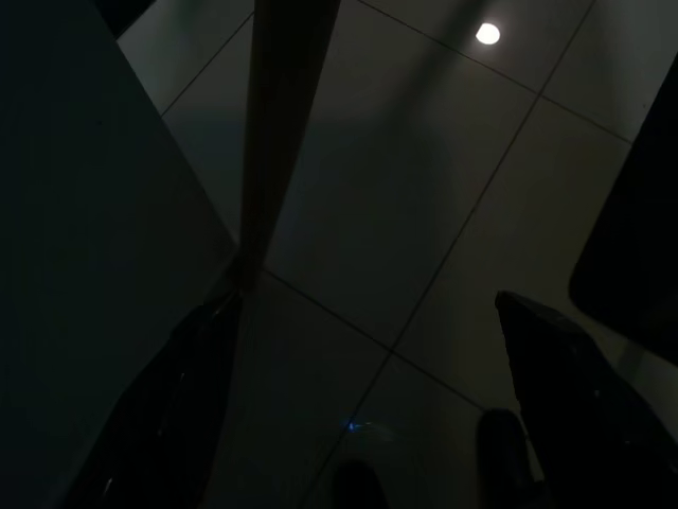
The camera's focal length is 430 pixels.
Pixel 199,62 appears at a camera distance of 34 inches.
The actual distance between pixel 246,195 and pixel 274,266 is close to 12 inches.
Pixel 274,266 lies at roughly 29 inches from the camera.
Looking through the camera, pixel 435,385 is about 27 inches away.
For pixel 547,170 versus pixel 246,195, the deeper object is pixel 547,170.
